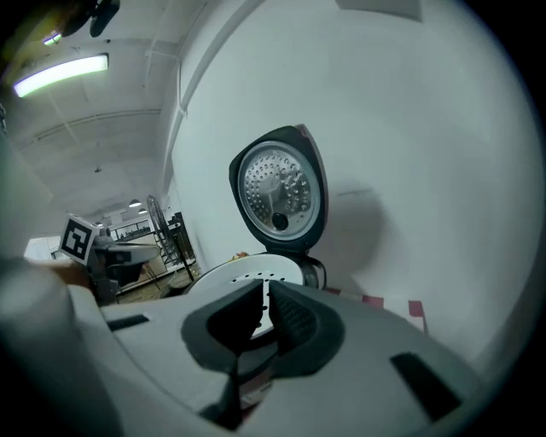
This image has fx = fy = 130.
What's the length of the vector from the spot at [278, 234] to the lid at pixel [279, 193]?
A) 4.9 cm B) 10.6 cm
B
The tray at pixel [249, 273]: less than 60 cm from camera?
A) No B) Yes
B
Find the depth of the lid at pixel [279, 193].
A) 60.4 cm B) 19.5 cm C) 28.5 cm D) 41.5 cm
C
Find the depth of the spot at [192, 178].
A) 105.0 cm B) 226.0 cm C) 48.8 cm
A
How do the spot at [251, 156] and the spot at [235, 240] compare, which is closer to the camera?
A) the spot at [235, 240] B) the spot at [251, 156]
B
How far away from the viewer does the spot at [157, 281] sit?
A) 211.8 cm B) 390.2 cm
A
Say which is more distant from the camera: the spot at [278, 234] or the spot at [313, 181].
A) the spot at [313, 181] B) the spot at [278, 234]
B
